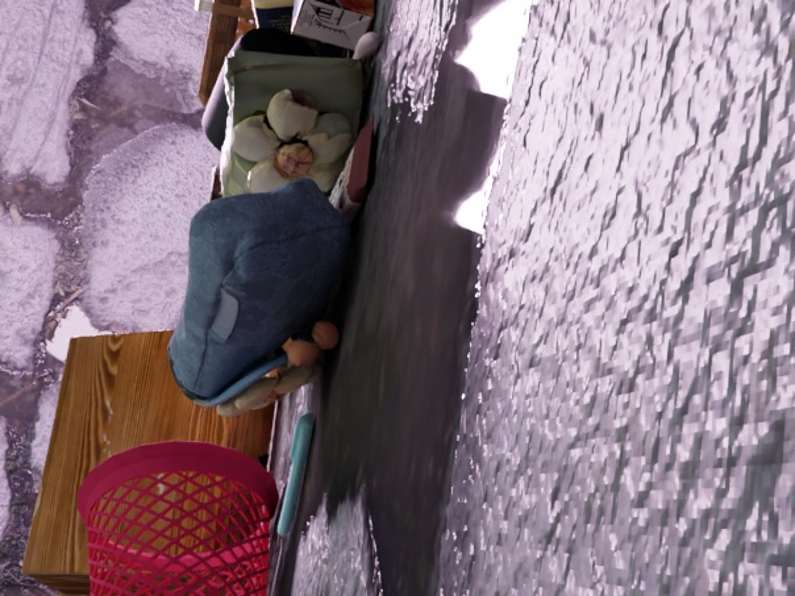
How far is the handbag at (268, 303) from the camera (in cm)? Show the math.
Edge pixels: (267, 192), (229, 404)
Physical size ≈ 15.9 cm
Size in pixels = √((267 - 229)² + (404 - 192)²) = 215 px
Focal length ≈ 1210 px
Distance from the camera = focal length × physical size / size in pixels = 1210 × 15.9 / 215 = 89.5 cm
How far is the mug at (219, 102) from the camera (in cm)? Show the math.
Edge pixels: (205, 134), (306, 39)
Physical size ≈ 12.2 cm
Size in pixels = √((306 - 205)² + (134 - 39)²) = 139 px
Distance from the camera = focal length × physical size / size in pixels = 1210 × 12.2 / 139 = 106.2 cm
